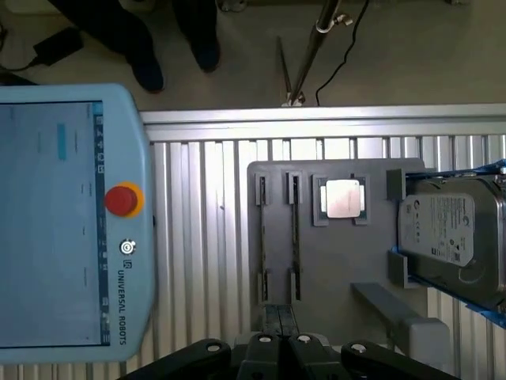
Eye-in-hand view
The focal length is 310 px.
The red stop button has a width of 0.029 m.
